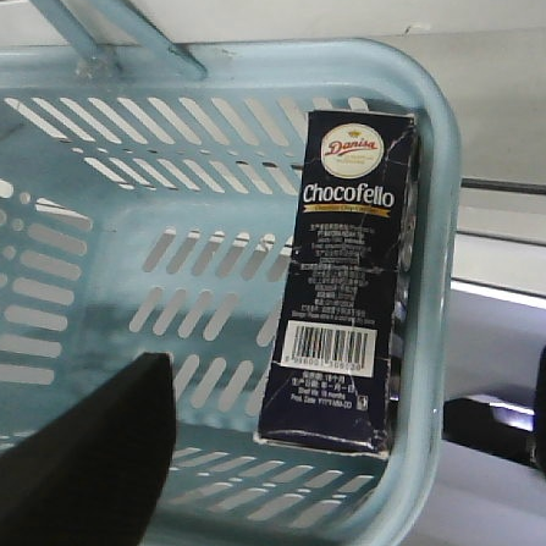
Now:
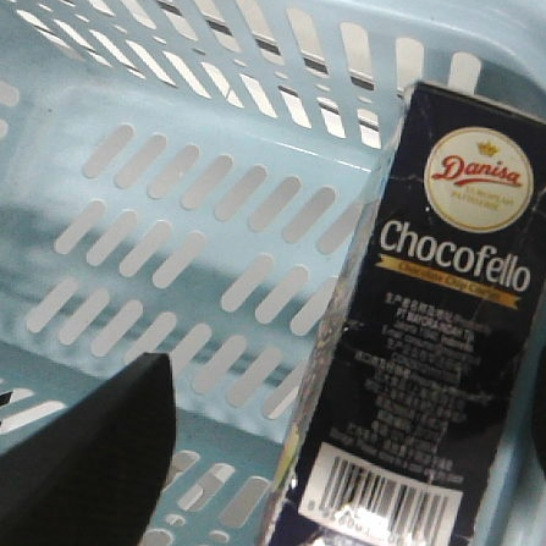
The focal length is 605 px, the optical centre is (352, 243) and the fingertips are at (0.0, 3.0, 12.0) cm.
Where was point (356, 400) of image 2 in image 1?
[304, 291]
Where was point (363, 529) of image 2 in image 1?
[318, 363]
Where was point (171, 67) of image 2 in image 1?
[192, 173]
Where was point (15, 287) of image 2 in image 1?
[104, 365]
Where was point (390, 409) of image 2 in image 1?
[323, 289]
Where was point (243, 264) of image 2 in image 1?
[268, 308]
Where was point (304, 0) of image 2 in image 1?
[251, 91]
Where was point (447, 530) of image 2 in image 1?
[371, 355]
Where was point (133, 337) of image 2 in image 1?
[196, 382]
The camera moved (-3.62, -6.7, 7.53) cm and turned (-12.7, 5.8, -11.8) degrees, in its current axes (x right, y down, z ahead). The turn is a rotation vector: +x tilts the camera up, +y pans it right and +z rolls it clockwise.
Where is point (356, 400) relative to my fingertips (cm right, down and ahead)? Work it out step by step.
Match in image 1: (304, 291)
Lens distortion: small
Corrected for the turn = (304, 291) rotated by (12.7, -5.8, 11.8) degrees = (246, 139)
Parallax in y = 139 − 400 = -261 px
Pixels from centre = 139 − 243 = -104 px
Depth = (focal length × move down − pixels from centre × move ahead) ÷ parallax = (605 × (-6.7) − (-104) × 7.53) ÷ (-261) = (-4053.5 − (-783.12)) ÷ (-261) = -3270.38 ÷ (-261) = 12.5 cm
Right of the camera = (x − centre x) × depth ÷ focal length = (356 − 352) × 12.5 ÷ 605 = 0.1 cm
Down from the camera = (y − centre y) × depth ÷ focal length = (400 − 243) × 12.5 ÷ 605 = 3.2 cm
From the fingertips = (right, down, depth) − fingertips = (0.1, 3.2, 12.5) − (0.0, 3.0, 12.0) = (0.1, 0.2, 0.5) cm
If I closed now, would that point be between the fingertips? yes
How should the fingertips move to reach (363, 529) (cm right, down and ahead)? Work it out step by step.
Match in image 1: (318, 363)
Lens distortion: small
Corrected for the turn = (318, 363) rotated by (12.7, -5.8, 11.8) degrees = (247, 213)
Parallax in y = 213 − 529 = -316 px
Pixels from centre = 213 − 243 = -30 px
Depth = (focal length × move down − pixels from centre × move ahead) ÷ parallax = (605 × (-6.7) − (-30) × 7.53) ÷ (-316) = (-4053.5 − (-225.9)) ÷ (-316) = -3827.6 ÷ (-316) = 12.1 cm
Right of the camera = (x − centre x) × depth ÷ focal length = (363 − 352) × 12.1 ÷ 605 = 0.2 cm
Down from the camera = (y − centre y) × depth ÷ focal length = (529 − 243) × 12.1 ÷ 605 = 5.7 cm
From the fingertips = (right, down, depth) − fingertips = (0.2, 5.7, 12.1) − (0.0, 3.0, 12.0) = (0.2, 2.7, 0.1) cm
If I closed now, would that point be between the fingertips? no
